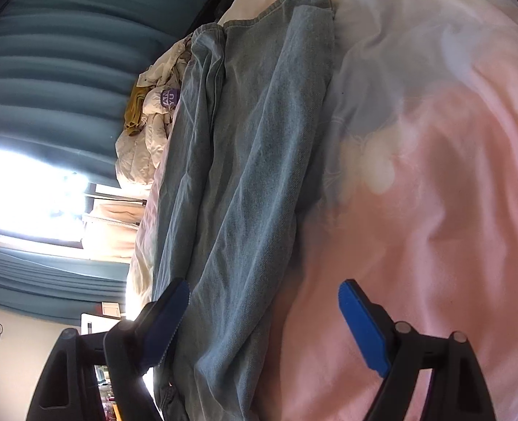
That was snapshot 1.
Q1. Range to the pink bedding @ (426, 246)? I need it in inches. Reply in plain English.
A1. I'd estimate 4.1 inches.

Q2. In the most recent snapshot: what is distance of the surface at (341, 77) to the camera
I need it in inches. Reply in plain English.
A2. Roughly 6.6 inches.

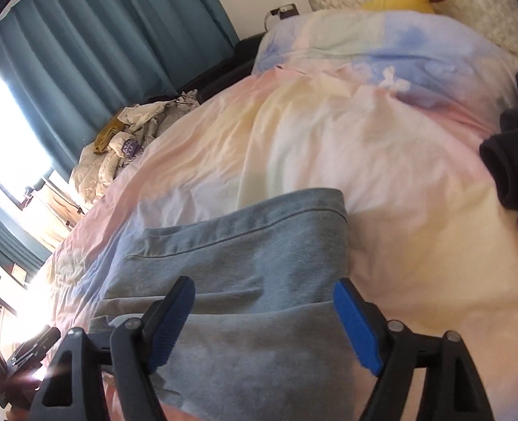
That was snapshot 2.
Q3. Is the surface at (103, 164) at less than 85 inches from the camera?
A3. Yes

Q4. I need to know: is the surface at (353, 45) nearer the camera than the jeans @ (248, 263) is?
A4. No

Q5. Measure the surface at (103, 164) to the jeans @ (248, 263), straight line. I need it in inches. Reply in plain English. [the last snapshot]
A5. Just about 50.6 inches.

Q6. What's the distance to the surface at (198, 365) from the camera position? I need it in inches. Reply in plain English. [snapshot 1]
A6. About 9.5 inches from the camera.

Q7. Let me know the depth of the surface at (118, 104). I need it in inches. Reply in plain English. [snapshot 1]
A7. 44.4 inches or so.

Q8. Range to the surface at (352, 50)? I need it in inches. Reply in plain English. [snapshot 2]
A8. It's 15.9 inches away.

